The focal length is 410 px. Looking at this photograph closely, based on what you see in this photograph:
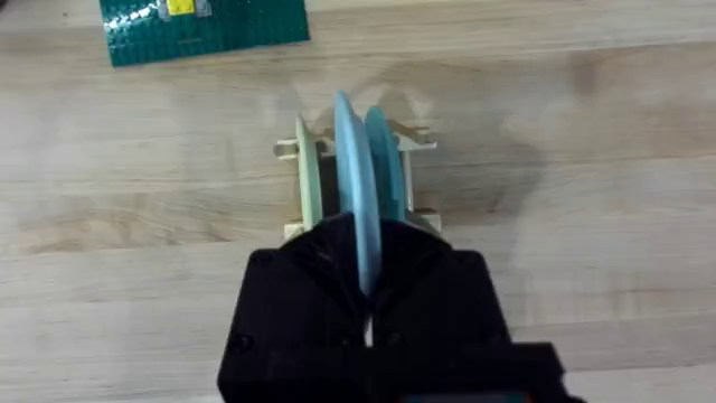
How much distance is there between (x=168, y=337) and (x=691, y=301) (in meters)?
0.45

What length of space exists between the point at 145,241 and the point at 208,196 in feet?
0.22

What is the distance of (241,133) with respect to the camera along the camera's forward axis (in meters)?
0.34

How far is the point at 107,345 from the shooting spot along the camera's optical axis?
356 mm

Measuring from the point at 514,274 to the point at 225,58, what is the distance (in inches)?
11.77

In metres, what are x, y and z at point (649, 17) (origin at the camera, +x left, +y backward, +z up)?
(-0.229, -0.327, 0.143)

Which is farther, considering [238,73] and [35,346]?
[35,346]

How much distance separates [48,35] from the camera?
12.89 inches

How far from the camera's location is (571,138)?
337mm

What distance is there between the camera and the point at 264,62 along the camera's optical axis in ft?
1.08

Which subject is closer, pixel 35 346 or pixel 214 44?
pixel 214 44

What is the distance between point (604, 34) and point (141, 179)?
39.6cm

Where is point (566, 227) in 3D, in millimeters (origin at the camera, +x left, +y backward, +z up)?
(-171, -345, -27)

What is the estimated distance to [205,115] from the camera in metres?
0.33

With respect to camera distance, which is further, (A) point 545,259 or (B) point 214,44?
(A) point 545,259

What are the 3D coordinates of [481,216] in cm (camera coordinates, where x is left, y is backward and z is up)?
(-9.9, -34.4, -1.7)

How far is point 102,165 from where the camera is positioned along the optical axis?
33.9 centimetres

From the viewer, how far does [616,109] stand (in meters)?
0.33

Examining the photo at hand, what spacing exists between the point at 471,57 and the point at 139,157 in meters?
0.28

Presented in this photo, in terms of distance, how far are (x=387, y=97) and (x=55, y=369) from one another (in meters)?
0.37

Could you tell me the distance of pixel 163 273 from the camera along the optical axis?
1.145 feet
